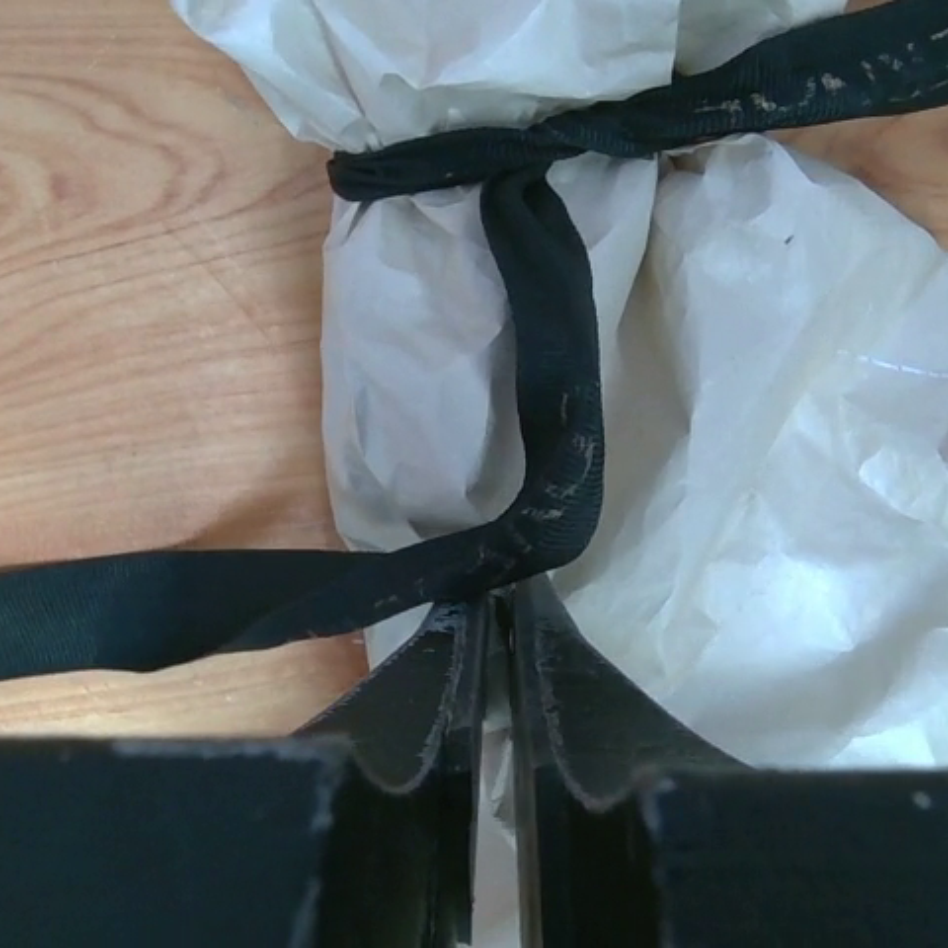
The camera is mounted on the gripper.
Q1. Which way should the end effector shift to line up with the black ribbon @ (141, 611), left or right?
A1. left

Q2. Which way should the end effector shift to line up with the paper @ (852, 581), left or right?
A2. right

